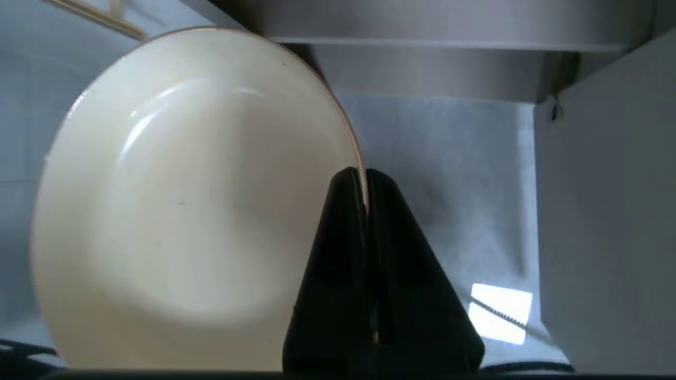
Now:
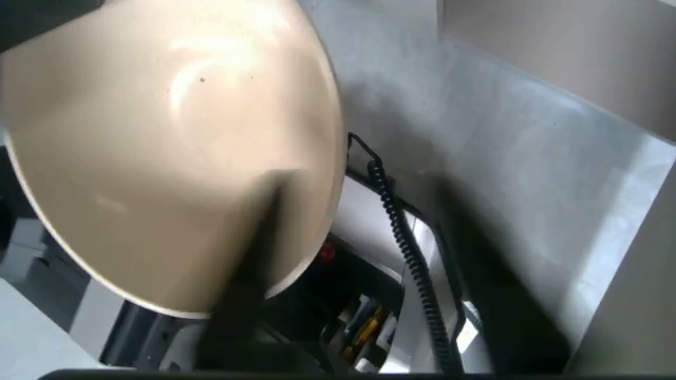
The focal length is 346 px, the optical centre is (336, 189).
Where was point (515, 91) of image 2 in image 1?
[409, 105]
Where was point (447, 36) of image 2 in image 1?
[333, 90]
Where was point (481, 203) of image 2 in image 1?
[424, 201]
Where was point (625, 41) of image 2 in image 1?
[454, 47]
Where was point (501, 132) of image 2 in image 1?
[413, 140]
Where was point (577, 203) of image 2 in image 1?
[495, 170]
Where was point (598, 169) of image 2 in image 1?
[497, 138]
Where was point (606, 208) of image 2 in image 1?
[518, 165]
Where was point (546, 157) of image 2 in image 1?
[455, 145]
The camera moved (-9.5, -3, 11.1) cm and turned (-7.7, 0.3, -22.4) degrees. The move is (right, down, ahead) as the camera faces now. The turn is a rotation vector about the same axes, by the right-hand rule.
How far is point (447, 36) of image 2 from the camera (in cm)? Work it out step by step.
Same point in image 1: (333, 90)
Lens distortion: small
Corrected for the turn = (333, 90) rotated by (7.7, -0.3, 22.4) degrees = (380, 45)
Disparity in x = 380 - 447 = -67 px
Pixels from centre = 380 - 336 = 44 px
Depth = (focal length × move right - pixels from centre × move ahead) / disparity = (346 × (-9.5) - 44 × 11.1) / (-67) = (-3287 - 488.4) / (-67) = -3775.4 / (-67) = 56.3 cm
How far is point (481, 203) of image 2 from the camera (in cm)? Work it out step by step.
Same point in image 1: (424, 201)
Lens distortion: small
Corrected for the turn = (424, 201) rotated by (7.7, -0.3, 22.4) degrees = (420, 188)
Disparity in x = 420 - 481 = -61 px
Pixels from centre = 420 - 336 = 84 px
Depth = (focal length × move right - pixels from centre × move ahead) / disparity = (346 × (-9.5) - 84 × 11.1) / (-61) = (-3287 - 932.4) / (-61) = -4219.4 / (-61) = 69.2 cm
